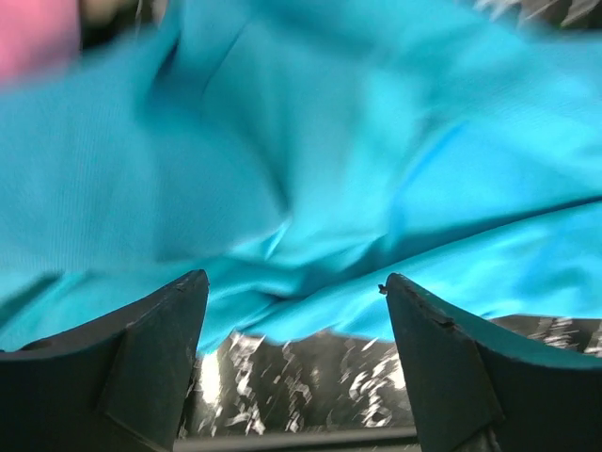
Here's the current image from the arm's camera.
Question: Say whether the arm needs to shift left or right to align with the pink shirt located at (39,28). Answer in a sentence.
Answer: Pretty sure it's left.

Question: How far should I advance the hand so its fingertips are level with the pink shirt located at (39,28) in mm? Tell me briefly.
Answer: About 73 millimeters along the axis.

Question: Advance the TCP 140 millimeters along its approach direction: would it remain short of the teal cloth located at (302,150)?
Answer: nope

